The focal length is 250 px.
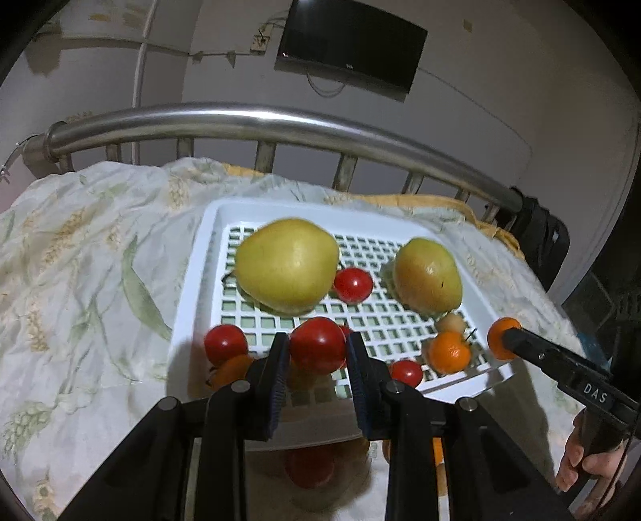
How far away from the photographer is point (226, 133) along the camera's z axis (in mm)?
306

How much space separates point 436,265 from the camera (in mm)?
207

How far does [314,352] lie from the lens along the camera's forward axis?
0.380ft

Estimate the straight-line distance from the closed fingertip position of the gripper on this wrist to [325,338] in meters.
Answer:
0.015

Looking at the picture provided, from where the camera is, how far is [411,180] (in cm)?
42.5

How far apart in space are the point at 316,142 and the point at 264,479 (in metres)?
0.405

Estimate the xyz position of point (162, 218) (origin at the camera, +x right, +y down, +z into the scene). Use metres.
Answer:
(-0.182, -0.068, 0.246)

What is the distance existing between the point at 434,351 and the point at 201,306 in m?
0.185

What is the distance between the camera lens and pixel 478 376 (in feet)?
0.519

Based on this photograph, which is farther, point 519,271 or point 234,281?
point 519,271

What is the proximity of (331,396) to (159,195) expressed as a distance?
0.299 meters

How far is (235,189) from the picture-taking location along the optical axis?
0.985 feet

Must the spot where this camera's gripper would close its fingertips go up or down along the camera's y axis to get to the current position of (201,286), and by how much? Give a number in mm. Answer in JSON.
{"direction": "up", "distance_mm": 27}

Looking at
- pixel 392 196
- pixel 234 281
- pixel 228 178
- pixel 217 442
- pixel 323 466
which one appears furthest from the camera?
pixel 392 196

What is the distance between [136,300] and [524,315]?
514mm

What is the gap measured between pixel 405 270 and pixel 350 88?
52.74 inches

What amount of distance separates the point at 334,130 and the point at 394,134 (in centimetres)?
11.3

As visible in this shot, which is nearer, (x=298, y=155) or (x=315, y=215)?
(x=315, y=215)

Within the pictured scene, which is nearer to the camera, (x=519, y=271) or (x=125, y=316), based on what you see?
(x=125, y=316)

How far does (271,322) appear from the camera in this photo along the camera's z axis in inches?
7.42

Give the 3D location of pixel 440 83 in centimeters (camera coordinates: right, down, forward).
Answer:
(76.8, -119.0, 102.4)

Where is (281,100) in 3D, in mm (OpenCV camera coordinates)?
(-190, -953, 1080)

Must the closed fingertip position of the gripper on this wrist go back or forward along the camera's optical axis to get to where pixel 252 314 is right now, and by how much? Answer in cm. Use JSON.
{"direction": "forward", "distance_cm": 5.8}

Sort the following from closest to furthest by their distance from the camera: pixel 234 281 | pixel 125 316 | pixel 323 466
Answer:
pixel 323 466 → pixel 125 316 → pixel 234 281

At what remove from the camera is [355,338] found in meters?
0.113

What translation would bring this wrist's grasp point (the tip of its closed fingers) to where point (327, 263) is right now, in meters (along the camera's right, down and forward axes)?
(0.008, -0.043, 0.041)

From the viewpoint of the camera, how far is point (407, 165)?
0.390 metres
